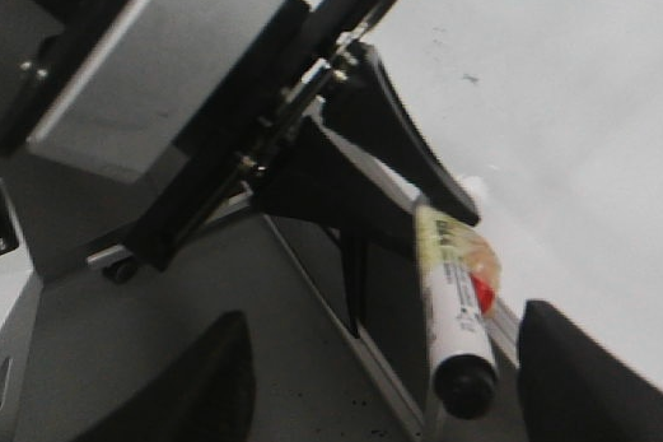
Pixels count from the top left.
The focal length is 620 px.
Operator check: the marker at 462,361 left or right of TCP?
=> right
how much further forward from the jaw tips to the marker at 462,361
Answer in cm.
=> 2.2 cm
